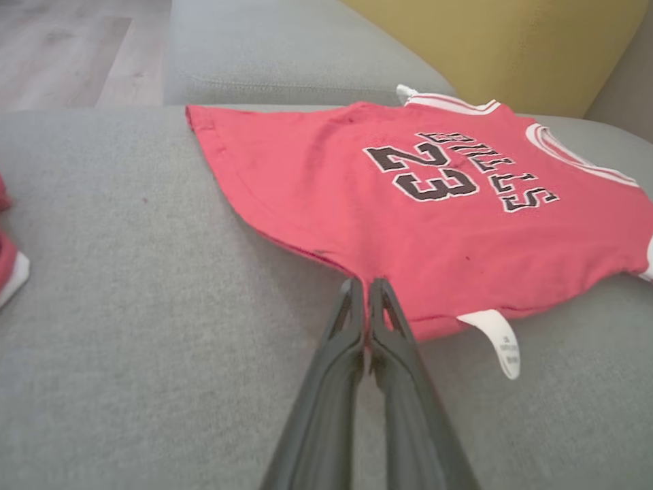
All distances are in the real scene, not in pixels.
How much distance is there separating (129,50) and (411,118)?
151.8 centimetres

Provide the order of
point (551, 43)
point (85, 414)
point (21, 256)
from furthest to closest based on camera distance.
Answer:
1. point (551, 43)
2. point (21, 256)
3. point (85, 414)

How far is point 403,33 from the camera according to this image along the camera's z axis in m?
0.865

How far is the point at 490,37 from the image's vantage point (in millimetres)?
605

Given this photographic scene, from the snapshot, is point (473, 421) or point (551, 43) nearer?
point (473, 421)

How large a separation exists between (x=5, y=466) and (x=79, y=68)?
1.514 m

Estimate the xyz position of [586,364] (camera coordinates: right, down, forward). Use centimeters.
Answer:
(16.7, 7.8, 19.6)

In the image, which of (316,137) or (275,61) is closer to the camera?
(316,137)

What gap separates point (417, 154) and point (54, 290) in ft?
0.913

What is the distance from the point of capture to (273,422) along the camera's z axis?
0.516 ft

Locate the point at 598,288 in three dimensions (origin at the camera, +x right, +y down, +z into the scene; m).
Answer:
(0.208, 0.034, 0.232)

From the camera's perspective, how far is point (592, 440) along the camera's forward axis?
172mm

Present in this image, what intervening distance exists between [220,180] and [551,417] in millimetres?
264

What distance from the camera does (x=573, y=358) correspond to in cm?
19.7

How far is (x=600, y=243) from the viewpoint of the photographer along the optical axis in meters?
0.236

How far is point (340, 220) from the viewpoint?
0.214 metres

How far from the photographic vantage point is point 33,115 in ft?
1.056

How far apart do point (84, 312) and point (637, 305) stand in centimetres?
36.8

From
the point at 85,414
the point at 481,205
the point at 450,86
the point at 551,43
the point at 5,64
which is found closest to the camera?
the point at 85,414

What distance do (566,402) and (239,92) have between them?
22.29 inches

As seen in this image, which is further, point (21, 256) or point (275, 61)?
point (275, 61)

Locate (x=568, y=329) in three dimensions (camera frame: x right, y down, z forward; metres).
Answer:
(0.164, 0.058, 0.208)

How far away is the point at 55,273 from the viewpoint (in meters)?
0.197
